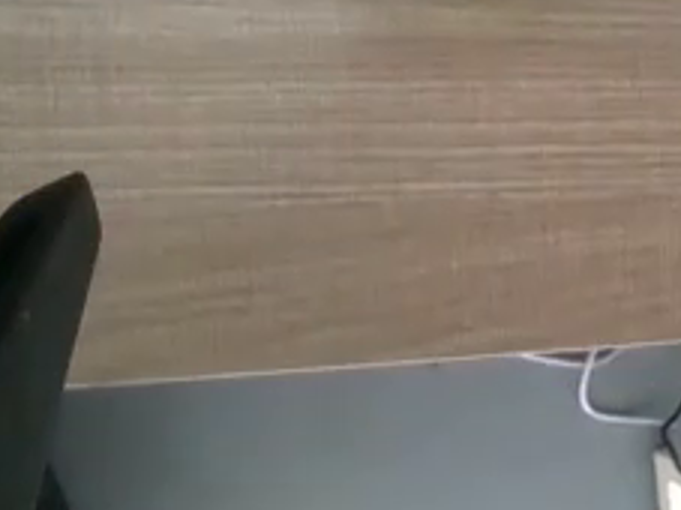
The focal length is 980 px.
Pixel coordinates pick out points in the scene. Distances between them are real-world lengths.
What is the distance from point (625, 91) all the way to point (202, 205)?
0.553 ft

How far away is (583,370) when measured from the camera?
1.10 m

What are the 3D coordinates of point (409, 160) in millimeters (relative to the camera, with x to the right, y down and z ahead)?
(26, -35, 361)

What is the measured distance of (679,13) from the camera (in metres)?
0.38

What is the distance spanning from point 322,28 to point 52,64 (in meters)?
0.09

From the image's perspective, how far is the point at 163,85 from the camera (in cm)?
34.3

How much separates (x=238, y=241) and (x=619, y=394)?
0.85 meters

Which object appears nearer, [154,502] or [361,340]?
[361,340]

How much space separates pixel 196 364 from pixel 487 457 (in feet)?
2.54

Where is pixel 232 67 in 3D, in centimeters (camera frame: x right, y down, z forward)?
(-3.7, -6.6, 34.8)

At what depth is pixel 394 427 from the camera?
105.1 cm

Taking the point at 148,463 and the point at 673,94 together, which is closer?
the point at 673,94

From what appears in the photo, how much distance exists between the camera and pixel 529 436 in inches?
42.41

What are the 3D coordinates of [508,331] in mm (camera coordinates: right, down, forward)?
(64, 29, 368)

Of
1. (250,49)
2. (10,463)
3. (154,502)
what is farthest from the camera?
(154,502)

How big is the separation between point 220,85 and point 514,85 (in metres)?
0.11

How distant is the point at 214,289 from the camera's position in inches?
13.70

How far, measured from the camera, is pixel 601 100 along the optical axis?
1.231 feet

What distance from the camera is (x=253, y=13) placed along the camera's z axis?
349mm

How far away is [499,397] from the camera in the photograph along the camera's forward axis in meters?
1.07

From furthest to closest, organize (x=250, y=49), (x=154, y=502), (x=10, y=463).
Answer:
(x=154, y=502) > (x=250, y=49) > (x=10, y=463)

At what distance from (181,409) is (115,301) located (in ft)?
2.26

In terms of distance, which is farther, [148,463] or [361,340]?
[148,463]
